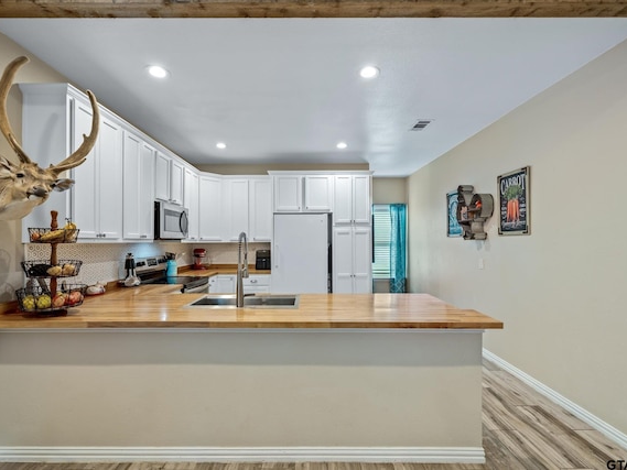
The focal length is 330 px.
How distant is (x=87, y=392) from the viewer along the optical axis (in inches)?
77.0

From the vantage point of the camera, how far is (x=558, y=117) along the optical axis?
8.96ft

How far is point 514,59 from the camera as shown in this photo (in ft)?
7.68

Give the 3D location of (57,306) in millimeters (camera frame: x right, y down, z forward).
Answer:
(-1516, 424, 1932)

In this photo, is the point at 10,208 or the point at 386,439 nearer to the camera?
the point at 10,208

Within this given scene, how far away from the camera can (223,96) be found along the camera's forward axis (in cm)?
287

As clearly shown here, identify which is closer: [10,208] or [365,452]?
[10,208]

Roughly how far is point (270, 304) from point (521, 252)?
2385 mm

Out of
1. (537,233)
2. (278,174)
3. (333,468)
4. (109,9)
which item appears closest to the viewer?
(109,9)

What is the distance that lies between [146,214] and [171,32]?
172cm

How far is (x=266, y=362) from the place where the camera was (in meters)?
2.00

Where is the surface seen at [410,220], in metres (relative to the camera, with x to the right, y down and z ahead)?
(1.88, -0.28, 6.49)

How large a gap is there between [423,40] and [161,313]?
94.2 inches

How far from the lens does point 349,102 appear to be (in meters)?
3.02

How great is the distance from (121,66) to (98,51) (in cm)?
19

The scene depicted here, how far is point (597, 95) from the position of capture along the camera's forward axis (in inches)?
93.4

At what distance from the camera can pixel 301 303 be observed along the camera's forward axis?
2387 mm

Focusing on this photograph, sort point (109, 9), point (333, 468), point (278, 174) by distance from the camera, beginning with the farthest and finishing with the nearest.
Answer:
1. point (278, 174)
2. point (333, 468)
3. point (109, 9)

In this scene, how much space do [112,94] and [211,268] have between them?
2991 millimetres

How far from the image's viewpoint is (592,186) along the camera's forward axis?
2.41 metres

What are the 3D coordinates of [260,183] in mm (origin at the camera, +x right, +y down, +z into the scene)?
(-824, -804, 5127)

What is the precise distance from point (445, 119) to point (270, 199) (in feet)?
8.63

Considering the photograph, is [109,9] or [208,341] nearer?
[109,9]
